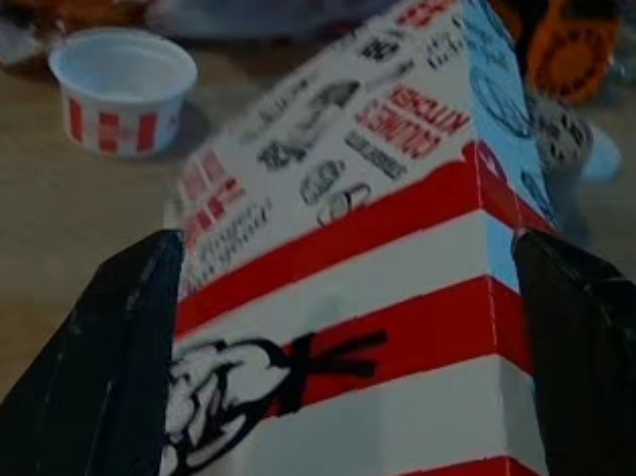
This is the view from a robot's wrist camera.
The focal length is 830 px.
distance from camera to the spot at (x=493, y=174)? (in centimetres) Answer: 15.4 cm
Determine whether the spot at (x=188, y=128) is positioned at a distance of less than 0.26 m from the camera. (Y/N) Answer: N
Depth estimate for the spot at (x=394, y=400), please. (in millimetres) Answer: 129 mm
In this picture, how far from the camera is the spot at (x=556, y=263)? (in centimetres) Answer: 9.8 cm
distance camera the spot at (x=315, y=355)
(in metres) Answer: 0.156 m
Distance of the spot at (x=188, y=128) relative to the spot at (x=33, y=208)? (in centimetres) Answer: 10.5 cm
